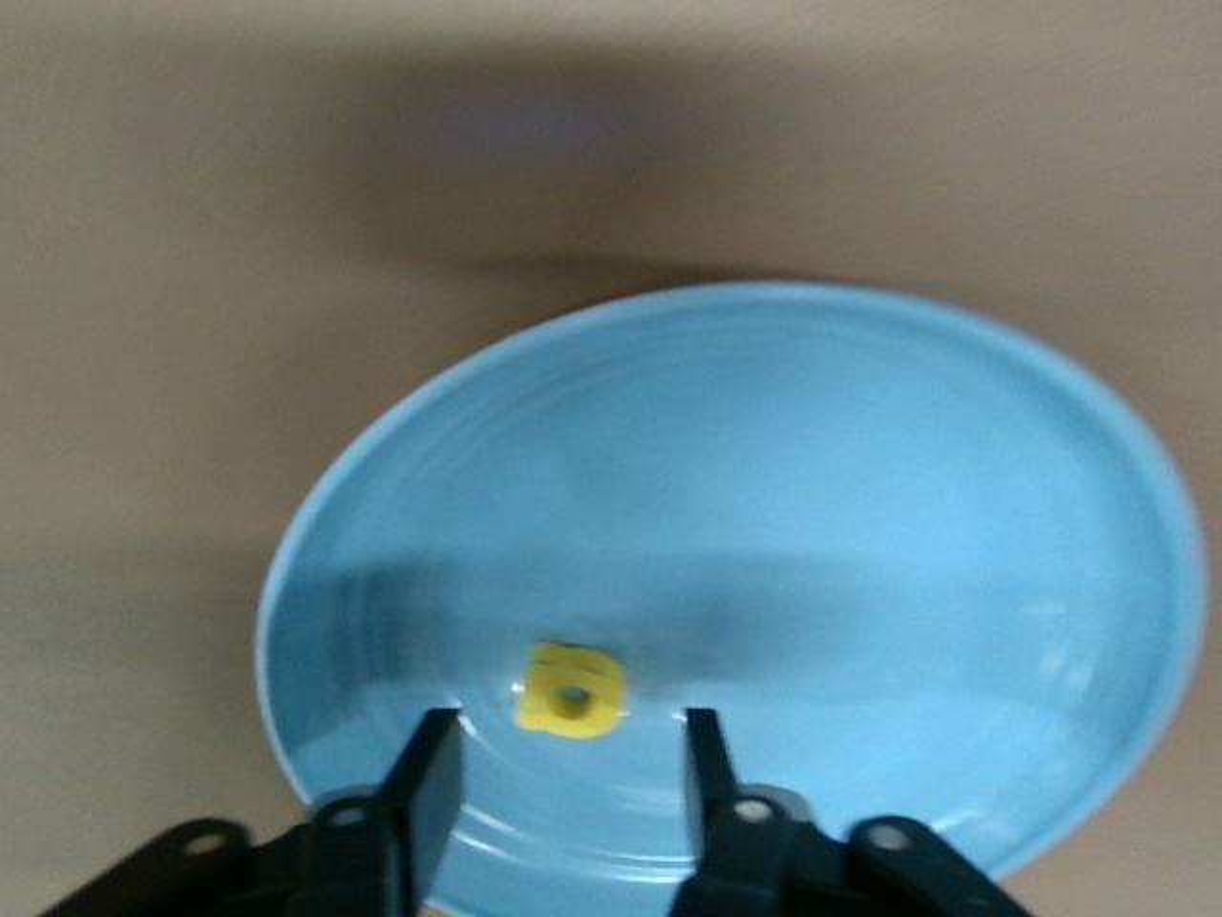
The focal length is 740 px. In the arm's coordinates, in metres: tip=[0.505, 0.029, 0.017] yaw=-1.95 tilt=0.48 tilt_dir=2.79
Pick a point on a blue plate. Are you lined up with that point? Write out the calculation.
Blue plate: at (846, 516)
Where the gripper would land: (572, 688)
Error right in the image ≈ 0.062 m
Error up in the image ≈ 0.044 m
Image right, in the arm's axes = (cos(yaw), sin(yaw)) = (cos(-1.95), sin(-1.95)) = (-0.370, -0.929)
Image up, in the arm's axes = (-sin(yaw), cos(yaw)) = (0.929, -0.370)
Move = error right × image right + error up × image up = 0.062 × (-0.370, -0.929) + 0.044 × (0.929, -0.370) = (0.018, -0.074) m
New position = tip + move = (0.505, 0.029) + (0.018, -0.074) = (0.523, -0.045) m
Distance to move = √(0.018² + (-0.074)²) = 0.076 m
Lined up (within 0.02 m)? 0.076 ≥ 0.02, so no
